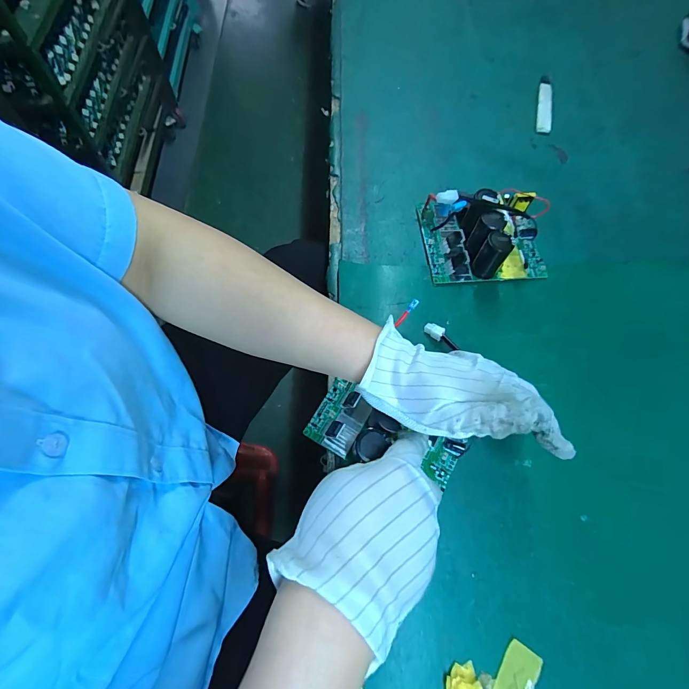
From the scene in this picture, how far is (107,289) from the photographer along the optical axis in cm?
24.6

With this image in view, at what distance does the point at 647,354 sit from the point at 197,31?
227.2 cm

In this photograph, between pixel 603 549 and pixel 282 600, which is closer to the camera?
pixel 282 600

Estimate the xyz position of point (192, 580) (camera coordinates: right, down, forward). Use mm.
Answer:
(-143, 222, 339)

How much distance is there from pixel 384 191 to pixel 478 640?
48.3 centimetres

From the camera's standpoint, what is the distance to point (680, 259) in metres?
0.464

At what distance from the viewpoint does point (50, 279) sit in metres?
0.215

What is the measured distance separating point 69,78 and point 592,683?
1.436 meters

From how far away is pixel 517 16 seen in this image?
0.698 meters

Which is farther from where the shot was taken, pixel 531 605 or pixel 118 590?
pixel 531 605

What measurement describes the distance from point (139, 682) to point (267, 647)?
8.38 inches

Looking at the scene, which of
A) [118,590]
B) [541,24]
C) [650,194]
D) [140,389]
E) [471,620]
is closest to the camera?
[118,590]

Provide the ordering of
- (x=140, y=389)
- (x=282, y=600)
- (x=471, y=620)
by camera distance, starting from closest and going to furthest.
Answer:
(x=282, y=600) < (x=140, y=389) < (x=471, y=620)

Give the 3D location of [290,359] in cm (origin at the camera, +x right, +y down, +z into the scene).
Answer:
(-4.4, 1.2, 29.5)

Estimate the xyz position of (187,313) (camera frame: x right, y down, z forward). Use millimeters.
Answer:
(-125, -25, 287)

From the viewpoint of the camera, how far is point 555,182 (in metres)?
0.517

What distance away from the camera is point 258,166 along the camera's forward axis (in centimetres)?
175.4

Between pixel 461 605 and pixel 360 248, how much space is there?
37.0 centimetres

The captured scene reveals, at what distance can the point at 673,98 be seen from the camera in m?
0.588

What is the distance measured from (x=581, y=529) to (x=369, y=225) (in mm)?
387

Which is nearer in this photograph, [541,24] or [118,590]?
[118,590]

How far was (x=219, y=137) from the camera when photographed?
5.770 feet

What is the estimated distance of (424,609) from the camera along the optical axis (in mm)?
297
